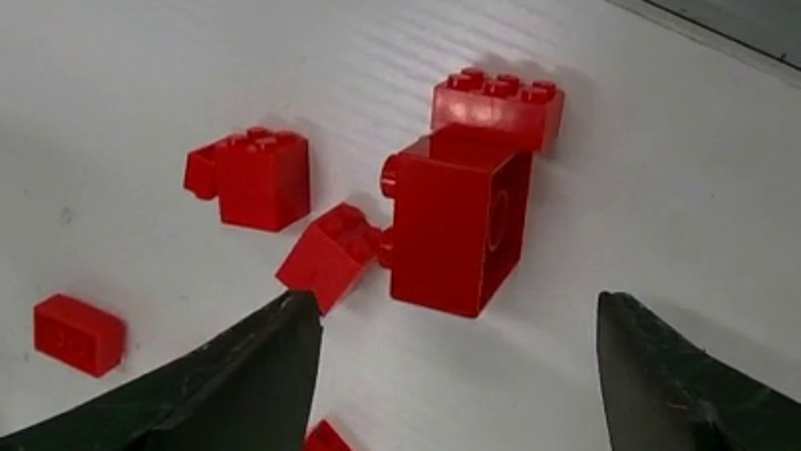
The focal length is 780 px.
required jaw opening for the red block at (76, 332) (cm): 1.8
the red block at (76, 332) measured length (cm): 2.8
